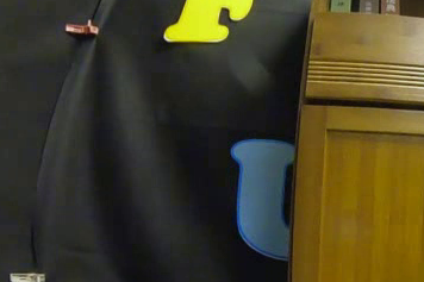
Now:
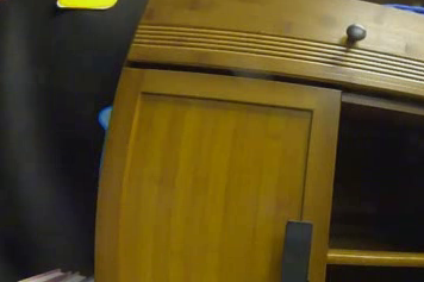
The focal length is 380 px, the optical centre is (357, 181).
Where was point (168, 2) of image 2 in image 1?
[332, 37]
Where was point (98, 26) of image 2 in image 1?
[212, 59]
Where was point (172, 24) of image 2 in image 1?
[343, 59]
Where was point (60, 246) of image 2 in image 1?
[198, 281]
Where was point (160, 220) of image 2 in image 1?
[360, 253]
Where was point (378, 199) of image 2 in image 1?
out of view
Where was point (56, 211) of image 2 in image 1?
[192, 244]
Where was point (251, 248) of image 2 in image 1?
out of view
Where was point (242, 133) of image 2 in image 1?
out of view
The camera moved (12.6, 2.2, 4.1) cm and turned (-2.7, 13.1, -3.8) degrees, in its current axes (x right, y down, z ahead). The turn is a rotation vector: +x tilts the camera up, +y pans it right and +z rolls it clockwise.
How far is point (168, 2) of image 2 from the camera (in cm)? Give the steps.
Same point in image 1: (332, 37)
Lens distortion: too large to triangulate
Estimated depth ~ 41.3 cm
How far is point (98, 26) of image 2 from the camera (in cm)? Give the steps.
Same point in image 1: (212, 59)
Lens distortion: too large to triangulate
Estimated depth ~ 73.6 cm
